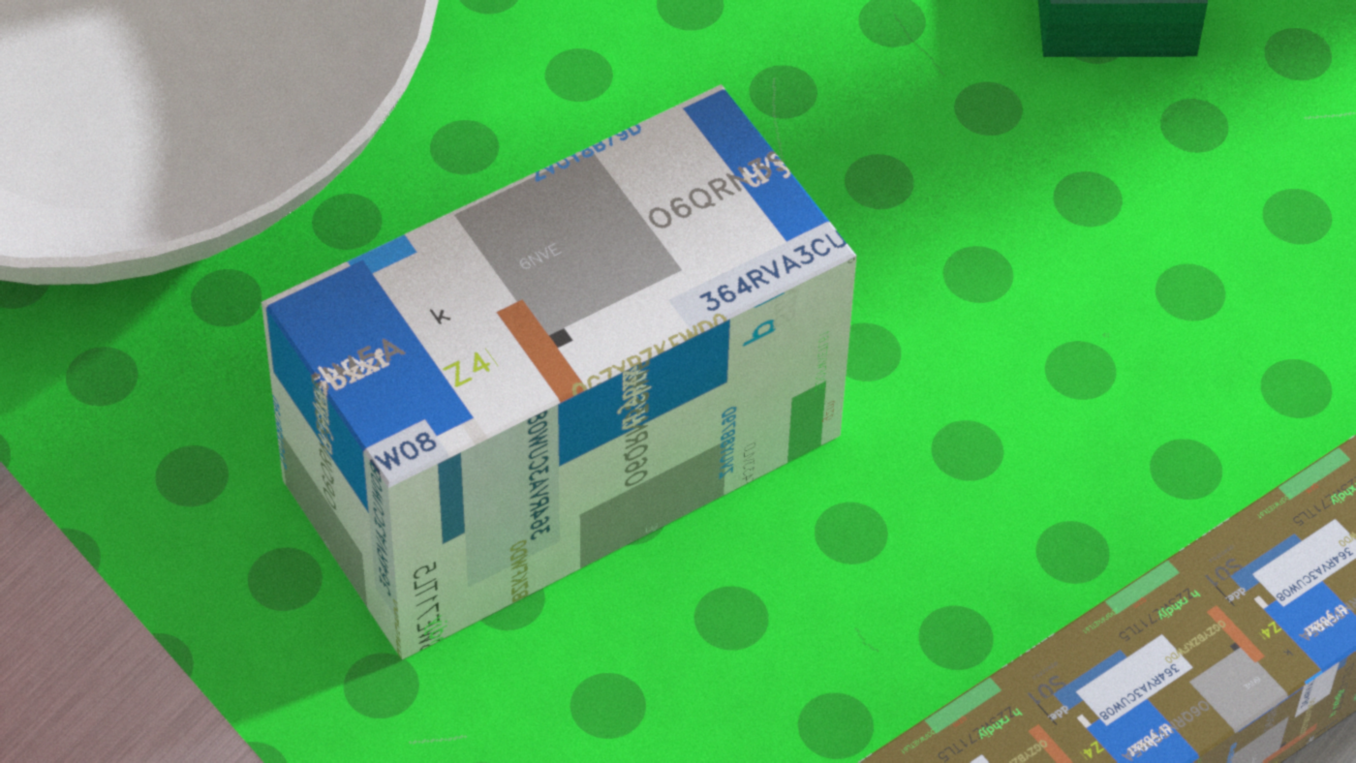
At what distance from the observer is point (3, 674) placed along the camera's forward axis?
37.91 inches

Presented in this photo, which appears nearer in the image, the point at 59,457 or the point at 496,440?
the point at 496,440

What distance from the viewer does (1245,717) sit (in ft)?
3.014

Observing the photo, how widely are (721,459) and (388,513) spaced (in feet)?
0.335

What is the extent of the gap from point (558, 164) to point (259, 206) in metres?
0.078

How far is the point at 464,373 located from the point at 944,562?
0.459ft

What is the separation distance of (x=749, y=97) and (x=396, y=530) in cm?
20.2

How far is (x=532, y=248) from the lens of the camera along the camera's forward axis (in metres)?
0.940

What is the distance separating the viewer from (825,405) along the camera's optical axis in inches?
38.91

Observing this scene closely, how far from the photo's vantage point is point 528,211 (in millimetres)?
946

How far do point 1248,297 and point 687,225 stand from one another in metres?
0.170

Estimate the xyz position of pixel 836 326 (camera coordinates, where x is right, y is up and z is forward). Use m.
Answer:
(0.038, 0.013, 0.962)

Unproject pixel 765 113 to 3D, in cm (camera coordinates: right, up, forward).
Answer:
(2.3, 7.1, 106.3)

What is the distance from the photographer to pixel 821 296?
94.7 cm

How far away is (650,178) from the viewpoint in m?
0.953

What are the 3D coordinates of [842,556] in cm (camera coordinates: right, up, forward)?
(4.0, -4.3, 98.5)

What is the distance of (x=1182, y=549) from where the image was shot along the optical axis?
3.099ft

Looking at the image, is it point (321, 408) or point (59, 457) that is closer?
point (321, 408)

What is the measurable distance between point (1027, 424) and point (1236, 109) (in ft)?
0.389

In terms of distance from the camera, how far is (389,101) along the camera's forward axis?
3.269 feet
